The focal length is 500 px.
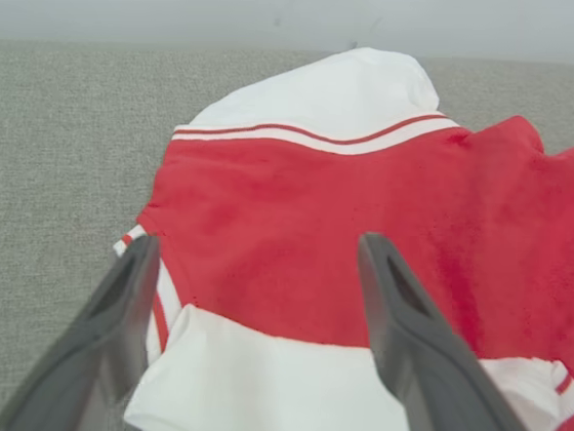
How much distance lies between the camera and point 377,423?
0.165m

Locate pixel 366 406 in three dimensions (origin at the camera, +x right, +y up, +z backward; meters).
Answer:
(0.025, -0.063, -0.169)

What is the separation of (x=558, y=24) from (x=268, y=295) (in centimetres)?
56.2

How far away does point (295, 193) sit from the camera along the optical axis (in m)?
0.227

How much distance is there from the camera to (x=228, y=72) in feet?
1.012

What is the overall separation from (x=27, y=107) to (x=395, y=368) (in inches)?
9.18

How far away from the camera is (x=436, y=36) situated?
55.5 cm

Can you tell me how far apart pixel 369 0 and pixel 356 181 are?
326 millimetres

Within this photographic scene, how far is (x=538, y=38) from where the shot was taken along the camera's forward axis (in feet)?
1.949

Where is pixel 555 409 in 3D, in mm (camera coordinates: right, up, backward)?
(92, -67, -182)

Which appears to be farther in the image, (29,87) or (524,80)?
(524,80)

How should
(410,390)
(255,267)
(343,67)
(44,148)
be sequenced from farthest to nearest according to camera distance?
(343,67) → (44,148) → (255,267) → (410,390)

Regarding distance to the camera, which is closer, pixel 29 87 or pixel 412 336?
pixel 412 336

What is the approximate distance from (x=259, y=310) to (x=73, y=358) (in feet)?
0.381

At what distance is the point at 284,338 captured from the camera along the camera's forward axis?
0.182m

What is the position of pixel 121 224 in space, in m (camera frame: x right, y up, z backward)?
(-0.071, -0.004, -0.208)

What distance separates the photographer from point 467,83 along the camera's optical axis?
1.174 feet

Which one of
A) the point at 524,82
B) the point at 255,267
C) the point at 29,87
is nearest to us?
the point at 255,267

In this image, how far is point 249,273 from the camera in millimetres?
194

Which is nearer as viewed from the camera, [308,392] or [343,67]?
[308,392]

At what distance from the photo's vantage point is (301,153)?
24.1cm

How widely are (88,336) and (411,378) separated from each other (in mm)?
51

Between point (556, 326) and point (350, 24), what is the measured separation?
389 millimetres
